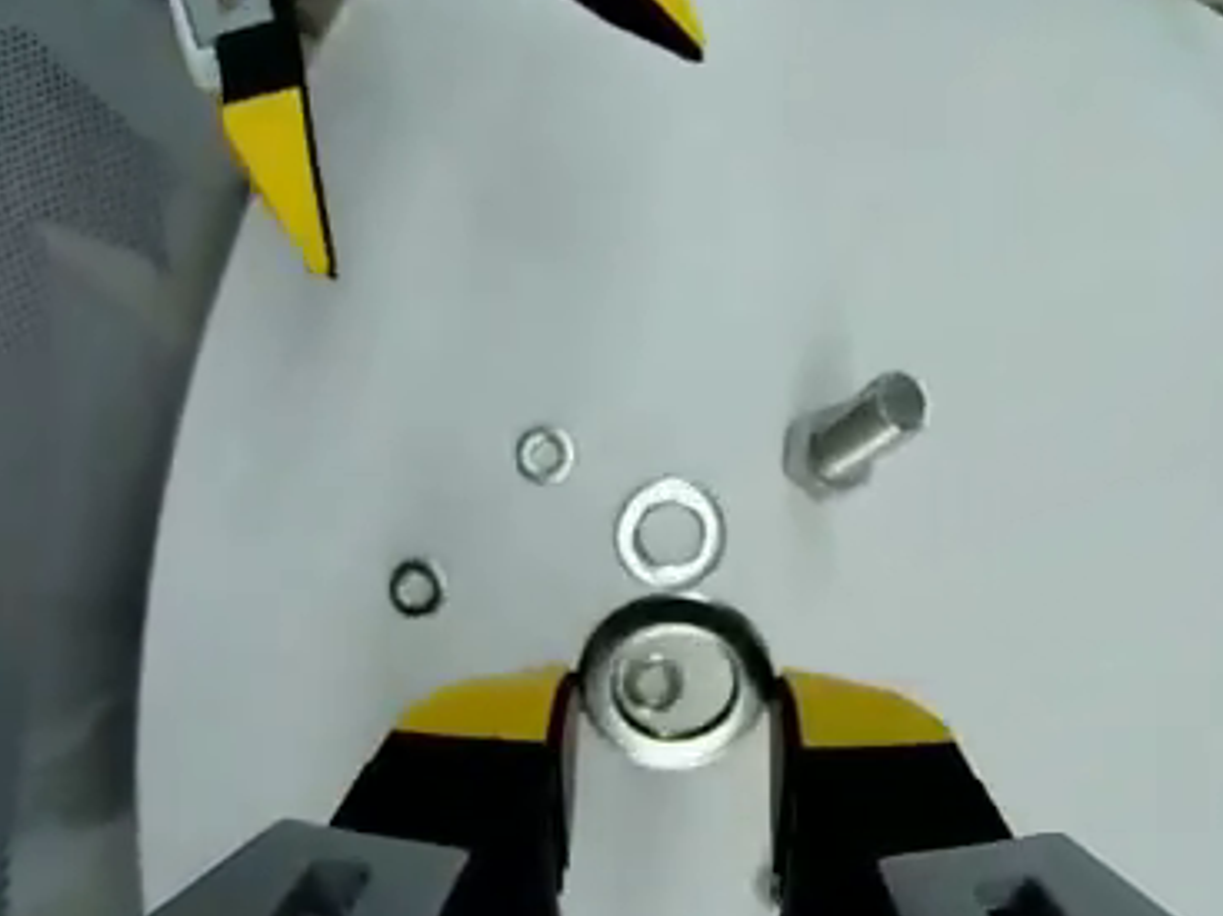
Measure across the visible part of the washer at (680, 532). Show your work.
True size ≈ 3.4 cm
Edges: (618, 532), (721, 532)
Apparent size = 721 - 618 = 103 px
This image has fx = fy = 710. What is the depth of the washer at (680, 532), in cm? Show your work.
Distance = focal length · true size / apparent size = 710 · 3.4 / 103 = 23.4 cm
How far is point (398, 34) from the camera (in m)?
0.29
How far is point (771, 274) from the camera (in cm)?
26.3
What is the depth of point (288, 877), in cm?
4.7
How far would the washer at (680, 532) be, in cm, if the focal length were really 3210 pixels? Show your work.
Distance = focal length · true size / apparent size = 3210 · 3.4 / 103 = 106.0 cm
